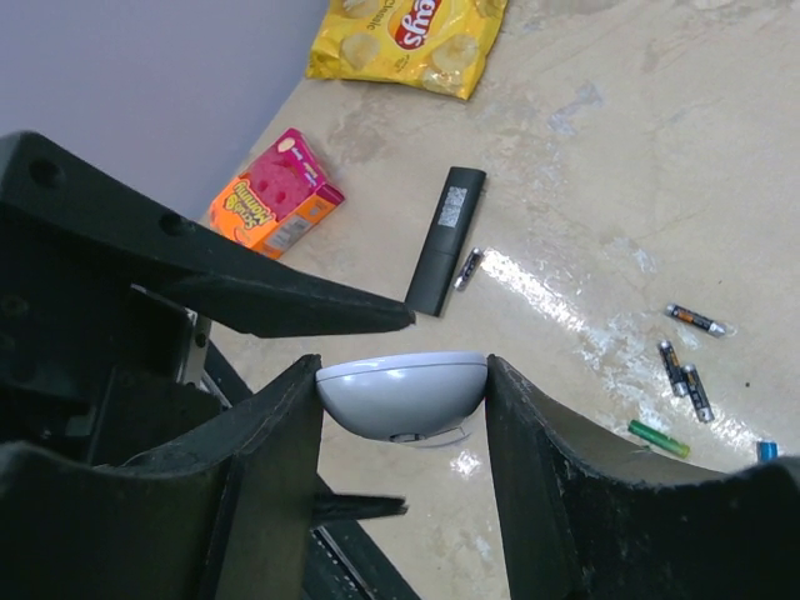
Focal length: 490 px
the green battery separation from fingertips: 29.7 centimetres.
